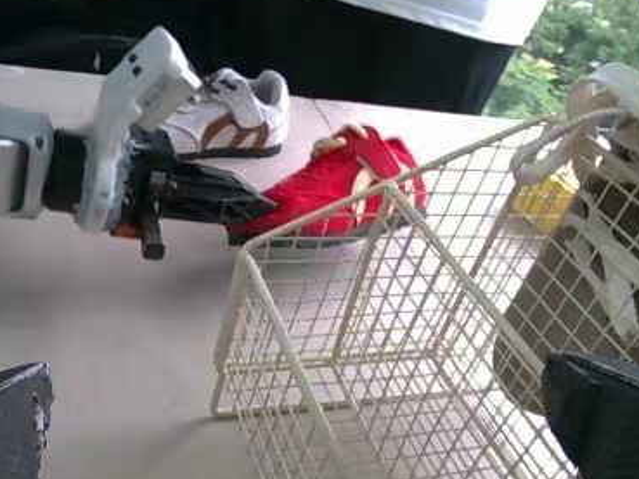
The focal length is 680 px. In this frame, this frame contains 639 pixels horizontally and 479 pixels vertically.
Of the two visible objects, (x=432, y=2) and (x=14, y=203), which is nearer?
(x=14, y=203)

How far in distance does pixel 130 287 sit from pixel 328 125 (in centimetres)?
34.5

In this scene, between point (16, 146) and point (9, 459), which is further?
point (16, 146)

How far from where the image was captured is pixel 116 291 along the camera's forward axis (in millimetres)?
405

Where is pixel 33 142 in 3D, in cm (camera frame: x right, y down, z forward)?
(-14.8, -5.0, 34.2)

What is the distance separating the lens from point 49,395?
0.315ft

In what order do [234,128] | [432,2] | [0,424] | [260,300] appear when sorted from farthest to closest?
[432,2] → [234,128] → [260,300] → [0,424]

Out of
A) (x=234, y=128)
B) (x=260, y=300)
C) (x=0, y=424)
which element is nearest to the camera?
(x=0, y=424)

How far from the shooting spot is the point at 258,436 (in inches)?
13.44

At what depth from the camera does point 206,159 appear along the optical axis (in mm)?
573

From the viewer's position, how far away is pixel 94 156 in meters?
0.351

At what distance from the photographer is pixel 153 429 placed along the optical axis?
32.9cm

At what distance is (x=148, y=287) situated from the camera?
41.4 cm

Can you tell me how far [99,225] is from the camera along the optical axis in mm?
358

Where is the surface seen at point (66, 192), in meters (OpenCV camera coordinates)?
(-0.137, -0.025, 0.359)

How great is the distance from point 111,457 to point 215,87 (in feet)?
1.161

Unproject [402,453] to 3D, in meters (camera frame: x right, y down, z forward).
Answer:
(0.043, 0.113, 0.353)

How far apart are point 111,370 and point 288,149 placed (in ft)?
1.055

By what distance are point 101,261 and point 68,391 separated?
110 mm

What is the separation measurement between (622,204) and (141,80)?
233 mm

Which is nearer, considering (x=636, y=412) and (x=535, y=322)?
(x=636, y=412)

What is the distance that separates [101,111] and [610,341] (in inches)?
10.56

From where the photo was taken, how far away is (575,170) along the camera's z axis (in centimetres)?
30.2
